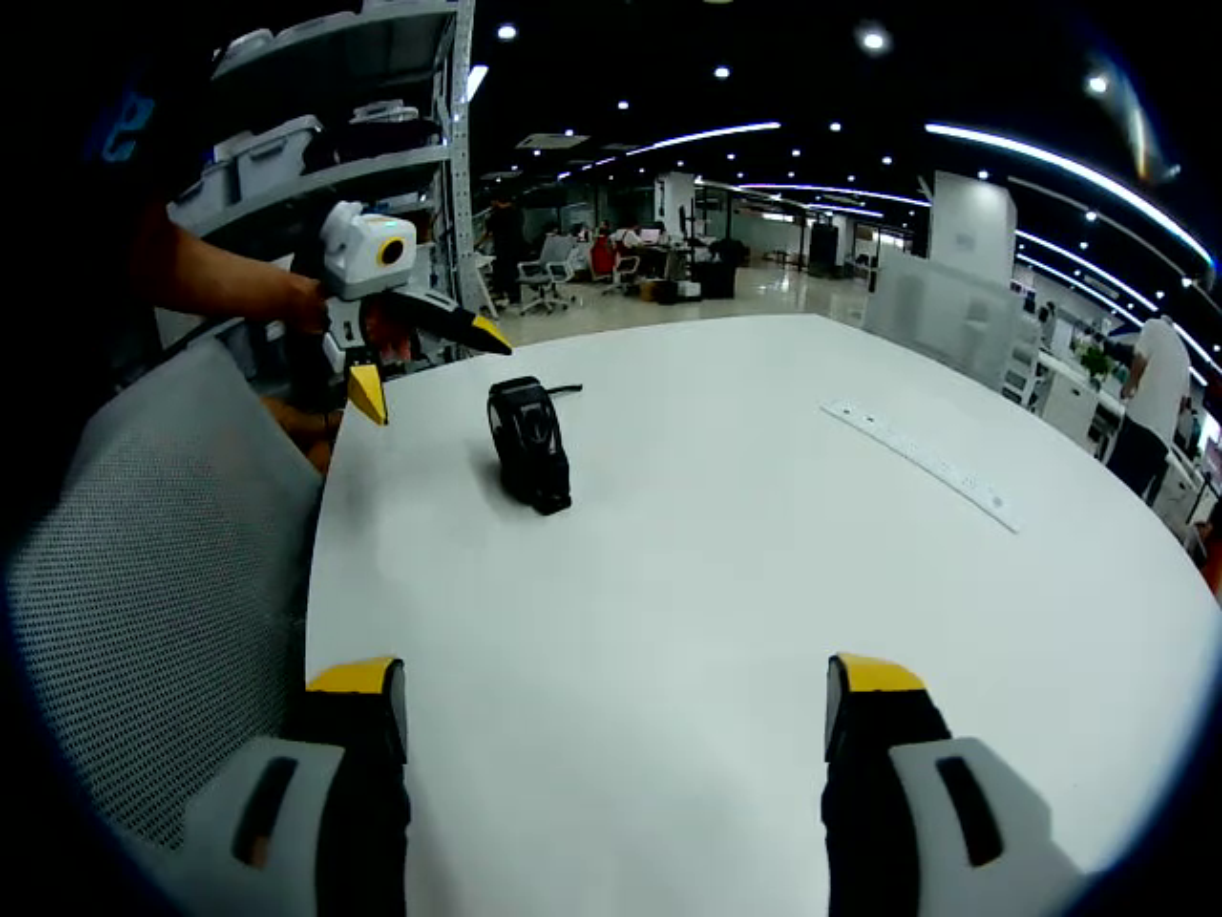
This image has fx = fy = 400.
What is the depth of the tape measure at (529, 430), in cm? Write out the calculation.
True span: about 9.6 cm
Endpoints: (524, 501), (534, 379)
Apparent span = sqrt((534 - 524)^2 + (501 - 379)^2) = 122 px
Depth = focal length * true span / apparent span = 400 * 9.6 / 122 = 31.5 cm
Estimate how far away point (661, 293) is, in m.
4.327
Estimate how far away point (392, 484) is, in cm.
34.2
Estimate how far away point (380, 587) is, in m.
0.239
